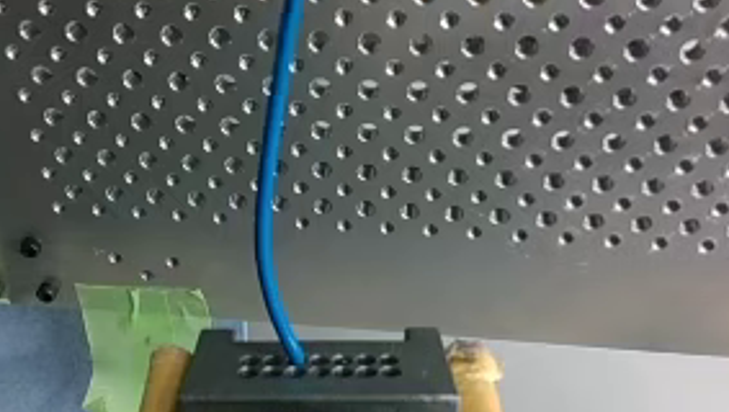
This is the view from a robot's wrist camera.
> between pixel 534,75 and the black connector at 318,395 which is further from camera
pixel 534,75
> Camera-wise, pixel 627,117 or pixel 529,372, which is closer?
pixel 627,117
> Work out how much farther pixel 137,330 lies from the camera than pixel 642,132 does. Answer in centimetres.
9.0 cm
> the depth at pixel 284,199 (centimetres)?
35.9 cm
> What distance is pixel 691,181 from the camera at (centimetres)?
33.5 cm
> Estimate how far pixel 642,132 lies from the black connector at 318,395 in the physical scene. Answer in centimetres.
25.3 cm
